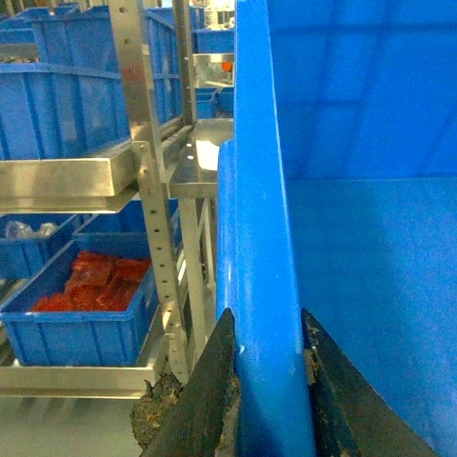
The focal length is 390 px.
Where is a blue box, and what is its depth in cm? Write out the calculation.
Location: (13, 111)
Endpoints: (22, 63), (25, 158)
Size in pixels = sqrt((25 - 22)^2 + (158 - 63)^2) = 95 px
Real size ≈ 15.7 cm
Distance from the camera = focal length * real size / size in pixels = 390 * 15.7 / 95 = 64.5 cm
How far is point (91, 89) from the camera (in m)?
0.86
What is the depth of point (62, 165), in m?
0.68
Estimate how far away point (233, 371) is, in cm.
8.4
